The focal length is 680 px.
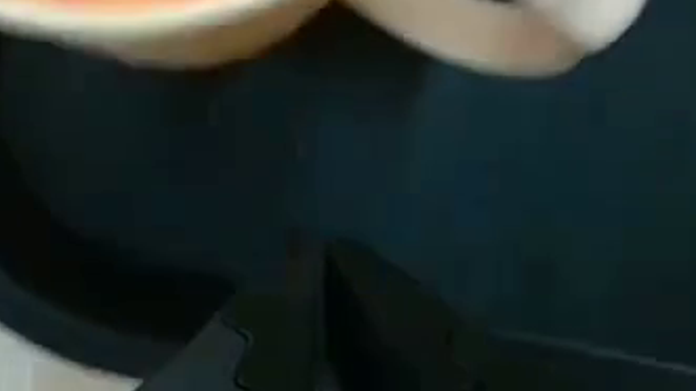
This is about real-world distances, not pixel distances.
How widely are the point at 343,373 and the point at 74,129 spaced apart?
0.103 meters

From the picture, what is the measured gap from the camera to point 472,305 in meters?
0.178

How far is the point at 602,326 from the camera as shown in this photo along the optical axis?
184mm

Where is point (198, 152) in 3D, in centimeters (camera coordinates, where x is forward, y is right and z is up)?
(16.5, -3.7, 1.1)

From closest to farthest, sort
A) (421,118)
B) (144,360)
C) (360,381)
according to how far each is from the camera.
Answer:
1. (360,381)
2. (144,360)
3. (421,118)

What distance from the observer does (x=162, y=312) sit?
6.07 inches

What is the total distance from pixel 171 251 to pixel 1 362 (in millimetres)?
51

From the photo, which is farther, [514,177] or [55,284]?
[514,177]

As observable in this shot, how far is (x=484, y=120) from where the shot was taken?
0.175 meters

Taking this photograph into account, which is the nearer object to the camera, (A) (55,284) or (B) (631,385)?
(A) (55,284)

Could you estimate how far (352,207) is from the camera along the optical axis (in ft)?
0.564

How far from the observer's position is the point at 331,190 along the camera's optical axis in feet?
0.561

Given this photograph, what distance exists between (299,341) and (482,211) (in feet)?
0.374

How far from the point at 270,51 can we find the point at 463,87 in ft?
0.160

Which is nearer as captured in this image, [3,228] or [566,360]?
[3,228]

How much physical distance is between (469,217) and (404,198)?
1.7 centimetres

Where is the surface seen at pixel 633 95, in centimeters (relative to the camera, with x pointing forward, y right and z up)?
(18.0, 7.1, 2.6)

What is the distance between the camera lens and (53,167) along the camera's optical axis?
16.0 cm

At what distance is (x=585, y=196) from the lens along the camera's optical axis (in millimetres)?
180

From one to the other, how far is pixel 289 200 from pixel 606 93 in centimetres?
8.4

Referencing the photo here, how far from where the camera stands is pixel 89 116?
160mm

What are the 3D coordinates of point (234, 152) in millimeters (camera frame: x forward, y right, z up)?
(167, -28, 11)

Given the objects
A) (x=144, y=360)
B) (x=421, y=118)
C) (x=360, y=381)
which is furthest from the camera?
(x=421, y=118)
